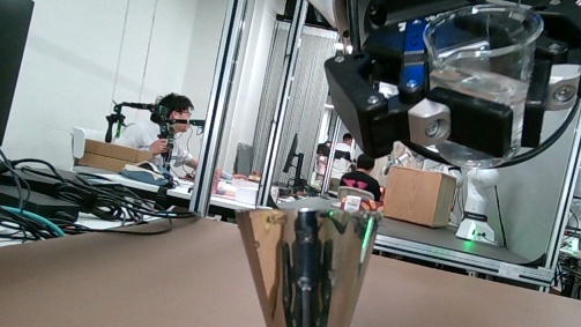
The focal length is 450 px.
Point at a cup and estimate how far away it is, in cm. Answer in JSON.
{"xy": [479, 45], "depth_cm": 21.3}
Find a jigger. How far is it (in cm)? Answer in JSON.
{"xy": [307, 255], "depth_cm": 11.6}
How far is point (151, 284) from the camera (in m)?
0.552
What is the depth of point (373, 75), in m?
0.263
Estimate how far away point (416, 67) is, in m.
0.228
